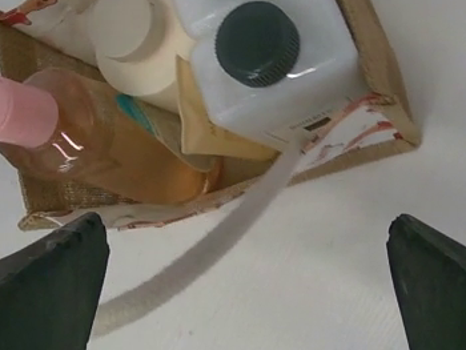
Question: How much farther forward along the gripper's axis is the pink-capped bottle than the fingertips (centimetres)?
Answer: About 9.6 cm

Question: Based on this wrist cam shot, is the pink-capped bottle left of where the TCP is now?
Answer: Yes

